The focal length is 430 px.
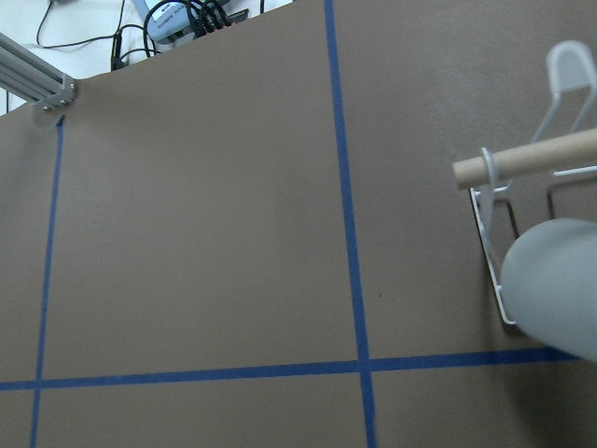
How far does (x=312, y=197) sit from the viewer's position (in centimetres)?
42.1

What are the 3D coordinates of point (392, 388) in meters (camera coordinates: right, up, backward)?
(0.075, -0.135, -0.350)

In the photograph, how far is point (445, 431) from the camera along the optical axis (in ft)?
1.073

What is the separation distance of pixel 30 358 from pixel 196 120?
348 millimetres

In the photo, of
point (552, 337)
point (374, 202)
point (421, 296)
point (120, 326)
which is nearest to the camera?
point (552, 337)

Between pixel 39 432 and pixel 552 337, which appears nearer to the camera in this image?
pixel 552 337

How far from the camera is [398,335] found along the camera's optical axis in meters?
0.358

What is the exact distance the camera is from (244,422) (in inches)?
15.41

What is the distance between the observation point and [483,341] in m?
0.332

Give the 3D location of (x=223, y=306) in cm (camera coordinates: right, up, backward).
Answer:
(-7.6, -8.4, -43.0)

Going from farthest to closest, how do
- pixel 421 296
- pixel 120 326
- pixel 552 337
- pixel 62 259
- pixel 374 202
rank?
1. pixel 62 259
2. pixel 120 326
3. pixel 374 202
4. pixel 421 296
5. pixel 552 337

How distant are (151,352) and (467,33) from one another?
0.443 m

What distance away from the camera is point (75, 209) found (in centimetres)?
54.9

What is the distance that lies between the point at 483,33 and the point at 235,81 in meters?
0.263

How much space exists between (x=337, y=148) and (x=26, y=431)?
0.473m

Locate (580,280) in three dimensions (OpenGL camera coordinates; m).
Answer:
(0.120, -0.025, -0.184)

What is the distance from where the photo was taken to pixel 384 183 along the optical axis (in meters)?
0.396

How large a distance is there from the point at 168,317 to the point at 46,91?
36.0 cm

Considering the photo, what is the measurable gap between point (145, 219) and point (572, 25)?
1.518 feet

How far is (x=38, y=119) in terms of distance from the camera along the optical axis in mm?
626

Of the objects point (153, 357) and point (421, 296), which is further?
point (153, 357)

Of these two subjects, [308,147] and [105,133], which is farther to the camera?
[105,133]

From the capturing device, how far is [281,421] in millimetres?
379
